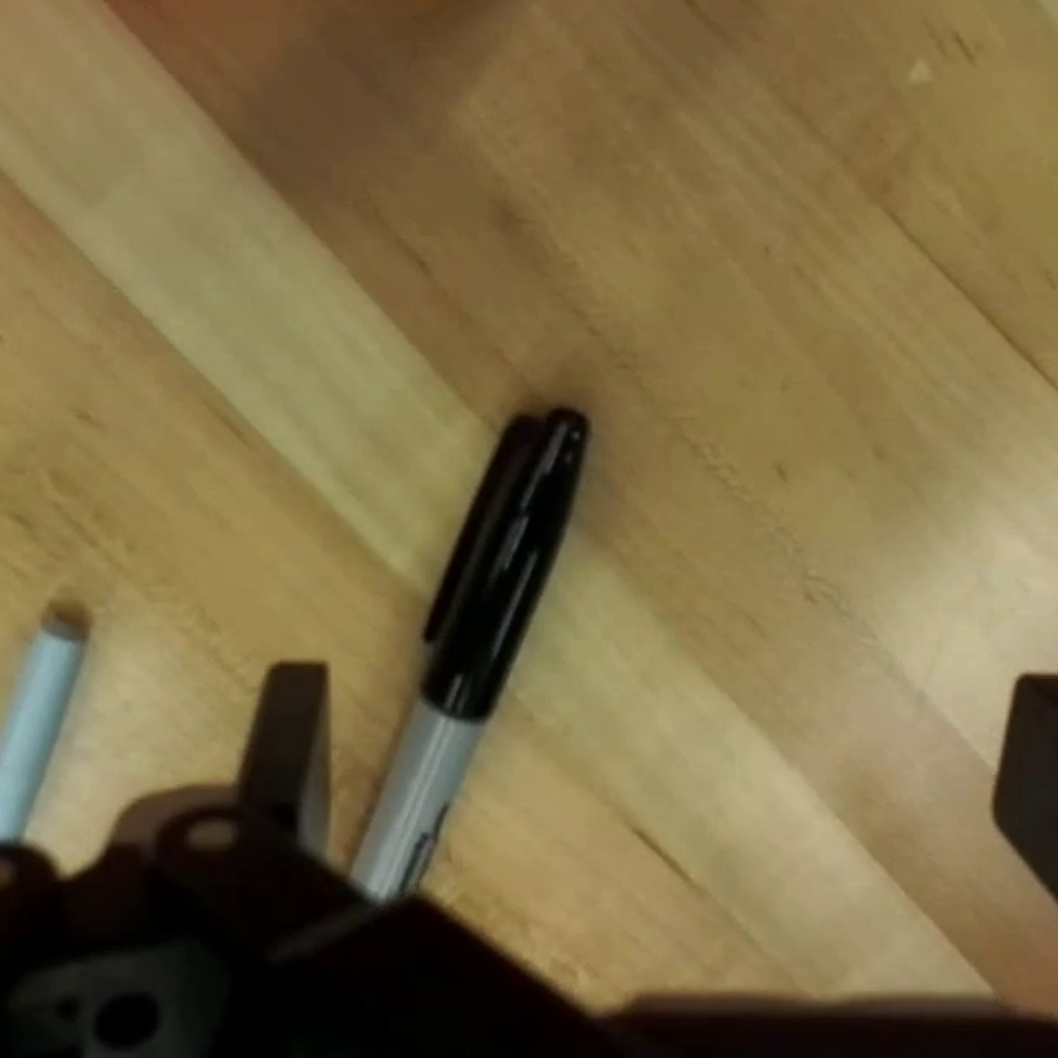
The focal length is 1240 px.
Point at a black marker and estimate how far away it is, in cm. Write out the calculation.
Pixel: (507, 575)
Edges: (424, 634), (513, 670)
Size in the image = sqrt((513 - 424)**2 + (670 - 634)**2) = 96 px
Actual size ~ 1.6 cm
Depth = focal length * actual size / size in the image = 1240 * 1.6 / 96 = 20.7 cm
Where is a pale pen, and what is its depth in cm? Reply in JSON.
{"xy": [27, 732], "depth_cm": 18.8}
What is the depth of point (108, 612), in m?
0.19
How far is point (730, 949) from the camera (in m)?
0.23
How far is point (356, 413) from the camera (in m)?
0.19
